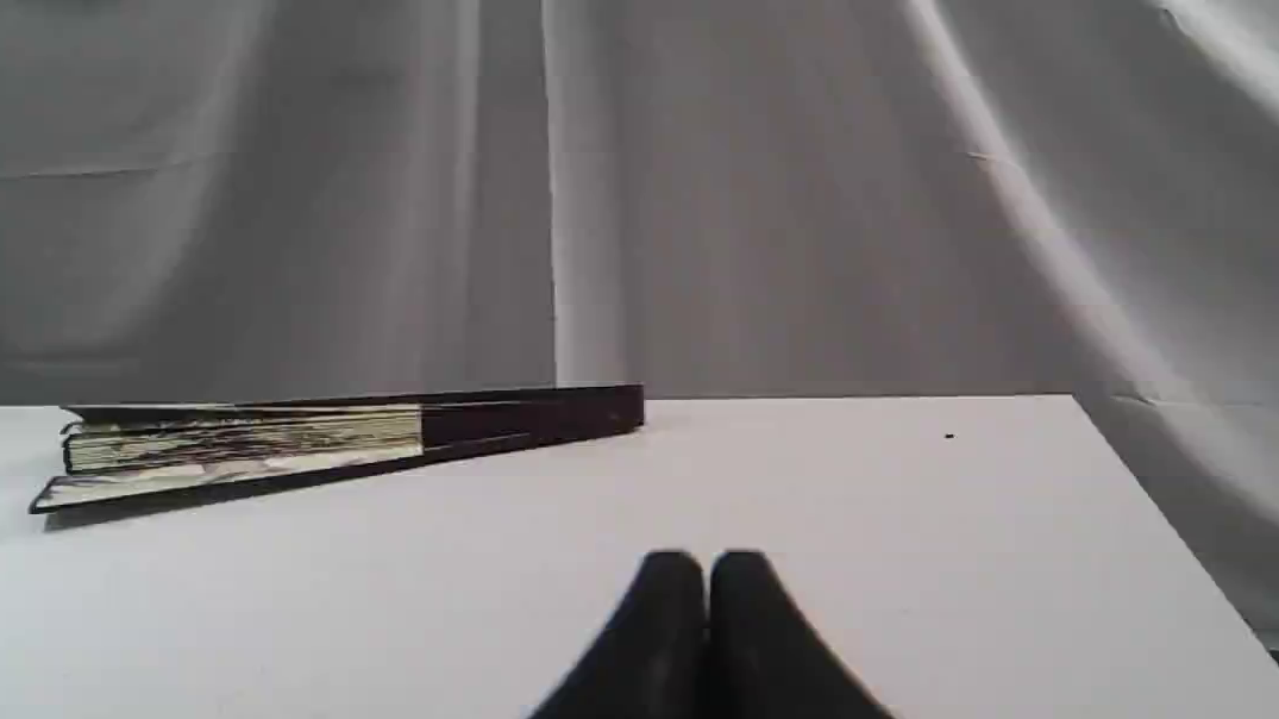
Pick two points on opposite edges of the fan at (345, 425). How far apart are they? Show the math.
Physical size ≈ 32.8 cm
Opposite edges: (63, 459), (643, 391)
Size in pixels = √((643 − 63)² + (459 − 391)²) = 584 px
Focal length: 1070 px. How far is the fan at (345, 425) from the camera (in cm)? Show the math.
Depth = focal length × physical size ÷ size in pixels = 1070 × 32.8 ÷ 584 = 60.1 cm
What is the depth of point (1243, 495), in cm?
106.8
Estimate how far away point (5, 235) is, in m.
1.056
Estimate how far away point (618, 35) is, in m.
0.968
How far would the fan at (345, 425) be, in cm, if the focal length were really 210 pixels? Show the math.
Depth = focal length × physical size ÷ size in pixels = 210 × 32.8 ÷ 584 = 11.8 cm
